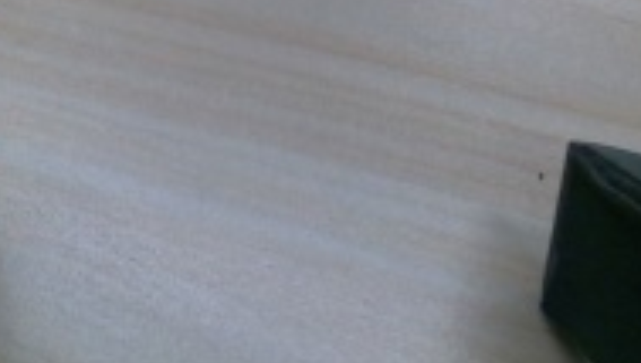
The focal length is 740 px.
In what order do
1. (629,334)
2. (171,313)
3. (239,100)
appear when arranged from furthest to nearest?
(239,100), (171,313), (629,334)

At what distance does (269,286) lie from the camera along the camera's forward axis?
136 millimetres

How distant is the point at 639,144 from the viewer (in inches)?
6.35

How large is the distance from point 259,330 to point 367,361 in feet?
0.063

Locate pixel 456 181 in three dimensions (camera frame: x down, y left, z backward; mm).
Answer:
(0, -26, -152)

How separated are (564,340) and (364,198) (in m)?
0.041

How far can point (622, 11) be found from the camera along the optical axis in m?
0.177

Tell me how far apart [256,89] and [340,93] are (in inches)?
0.70

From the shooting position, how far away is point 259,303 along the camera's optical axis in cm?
13.4

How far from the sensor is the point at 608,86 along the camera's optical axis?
167 millimetres

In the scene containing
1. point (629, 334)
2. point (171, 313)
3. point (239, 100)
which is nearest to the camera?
point (629, 334)

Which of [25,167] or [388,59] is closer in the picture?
[25,167]

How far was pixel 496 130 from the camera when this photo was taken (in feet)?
0.518

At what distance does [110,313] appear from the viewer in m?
0.129

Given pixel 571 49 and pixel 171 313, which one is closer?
pixel 171 313

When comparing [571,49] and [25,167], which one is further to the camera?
[571,49]

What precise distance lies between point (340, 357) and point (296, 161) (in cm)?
3.9

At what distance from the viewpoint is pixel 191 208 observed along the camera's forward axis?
140mm

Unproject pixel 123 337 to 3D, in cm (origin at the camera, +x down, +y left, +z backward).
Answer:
(2.8, 3.5, -12.7)

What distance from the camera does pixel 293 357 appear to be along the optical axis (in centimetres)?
13.1

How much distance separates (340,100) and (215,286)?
48mm

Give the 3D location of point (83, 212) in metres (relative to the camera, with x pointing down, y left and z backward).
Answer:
(0.006, 0.045, -0.136)

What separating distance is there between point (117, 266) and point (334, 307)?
0.131 ft
